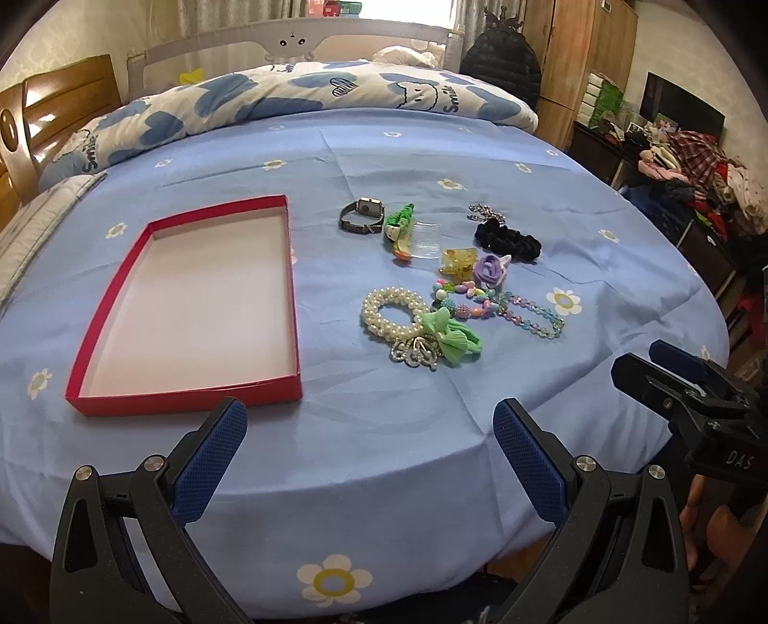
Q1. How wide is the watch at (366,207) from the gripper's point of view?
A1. Around 5.9 cm across.

